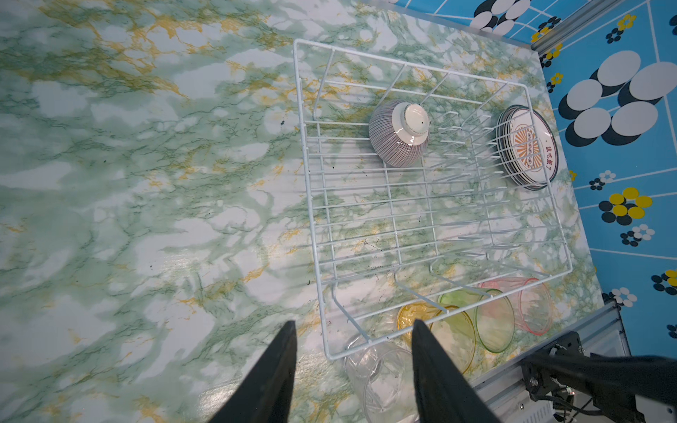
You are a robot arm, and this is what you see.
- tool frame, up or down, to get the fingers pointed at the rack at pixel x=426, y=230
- Down.
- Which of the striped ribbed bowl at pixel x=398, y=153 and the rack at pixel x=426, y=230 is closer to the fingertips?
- The striped ribbed bowl.
